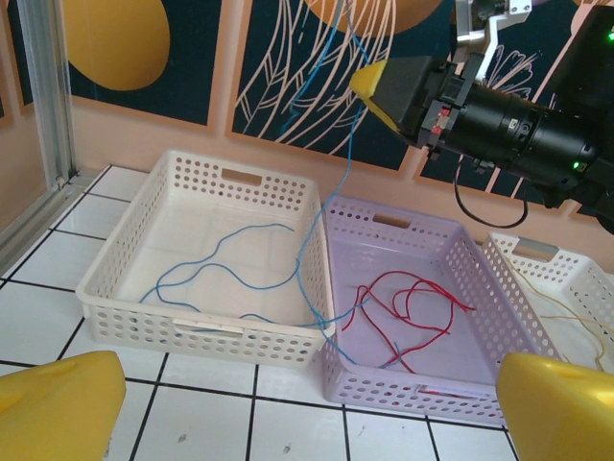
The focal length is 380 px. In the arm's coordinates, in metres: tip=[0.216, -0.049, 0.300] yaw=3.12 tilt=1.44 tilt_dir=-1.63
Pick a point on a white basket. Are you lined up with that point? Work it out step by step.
White basket: pixel (201, 331)
Where the gripper would land if it went straight down: below the picture
Gap right in the picture ≈ -0.044 m
Gap up in the picture ≈ 0.204 m
Picture right, in the arm's axes = (cos(yaw), sin(yaw)) = (cos(3.12), sin(3.12)) = (-1.000, 0.022)
Picture up, in the arm's axes = (-sin(yaw), cos(yaw)) = (-0.022, -1.000)
Move = gap right × picture right + gap up × picture up = -0.044 × (-1.000, 0.022) + 0.204 × (-0.022, -1.000) = (0.040, -0.205) m
New position = tip + move = (0.216, -0.049) + (0.040, -0.205) = (0.256, -0.254) m
Distance to move = √(0.040² + (-0.205)²) = 0.209 m
Lined up (within 0.02 m)? 0.209 ≥ 0.02, so no
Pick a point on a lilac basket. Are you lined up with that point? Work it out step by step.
Lilac basket: pixel (423, 394)
Where the gripper would land if it went straight down: below the picture
Gap right in the picture ≈ 0.193 m
Gap up in the picture ≈ 0.173 m
Picture right, in the arm's axes = (cos(yaw), sin(yaw)) = (cos(3.12), sin(3.12)) = (-1.000, 0.022)
Picture up, in the arm's axes = (-sin(yaw), cos(yaw)) = (-0.022, -1.000)
Move = gap right × picture right + gap up × picture up = 0.193 × (-1.000, 0.022) + 0.173 × (-0.022, -1.000) = (-0.197, -0.169) m
New position = tip + move = (0.216, -0.049) + (-0.197, -0.169) = (0.019, -0.218) m
Distance to move = √((-0.197)² + (-0.169)²) = 0.260 m
Lined up (within 0.02 m)? 0.260 ≥ 0.02, so no
